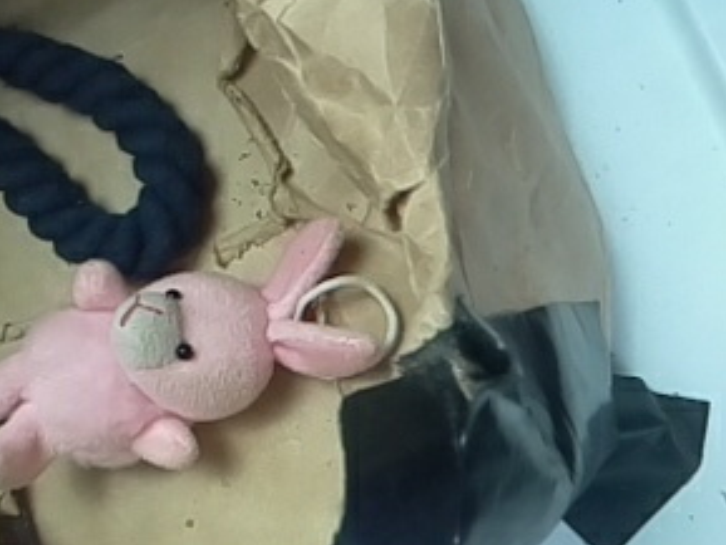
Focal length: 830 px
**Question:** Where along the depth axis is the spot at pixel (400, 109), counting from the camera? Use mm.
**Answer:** Depth: 119 mm.

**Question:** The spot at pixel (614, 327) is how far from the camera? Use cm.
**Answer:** Somewhere near 20.6 cm.

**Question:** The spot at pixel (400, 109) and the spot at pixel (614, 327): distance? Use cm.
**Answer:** approx 11.1 cm

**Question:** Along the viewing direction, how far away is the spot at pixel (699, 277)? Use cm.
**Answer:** The spot at pixel (699, 277) sits about 20.3 cm away.

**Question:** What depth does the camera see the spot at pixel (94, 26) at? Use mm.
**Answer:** Its depth is about 248 mm.

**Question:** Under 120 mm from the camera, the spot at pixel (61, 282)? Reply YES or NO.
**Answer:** NO

